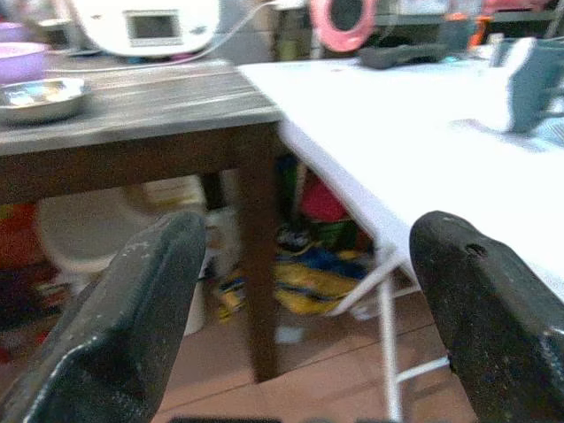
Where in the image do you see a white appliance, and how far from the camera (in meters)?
(145, 24), 0.781 meters

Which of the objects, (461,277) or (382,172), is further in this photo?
(382,172)

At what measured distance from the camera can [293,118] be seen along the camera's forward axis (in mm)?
502

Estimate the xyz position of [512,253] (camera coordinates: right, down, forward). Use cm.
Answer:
(4.7, 0.9, 7.3)

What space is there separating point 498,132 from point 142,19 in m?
0.738

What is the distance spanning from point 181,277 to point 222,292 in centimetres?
102.1

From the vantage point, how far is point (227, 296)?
1.067m

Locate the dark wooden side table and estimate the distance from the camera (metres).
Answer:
[133, 110], 0.504 metres

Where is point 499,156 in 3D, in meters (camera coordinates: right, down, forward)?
(0.232, -0.059, 0.380)

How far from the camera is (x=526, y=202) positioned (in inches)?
11.76

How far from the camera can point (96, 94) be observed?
563 millimetres

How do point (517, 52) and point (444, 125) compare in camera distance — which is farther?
point (444, 125)

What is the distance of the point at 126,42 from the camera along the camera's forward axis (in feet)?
2.528

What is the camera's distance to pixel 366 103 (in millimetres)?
541

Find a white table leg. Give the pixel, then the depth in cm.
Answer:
(389, 344), 81.2 cm

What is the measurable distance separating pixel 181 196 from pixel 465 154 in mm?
834

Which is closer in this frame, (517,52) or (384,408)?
(517,52)

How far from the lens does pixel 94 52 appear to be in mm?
837

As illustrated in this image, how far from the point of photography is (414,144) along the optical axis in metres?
0.405

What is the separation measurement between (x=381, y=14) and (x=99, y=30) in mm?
643
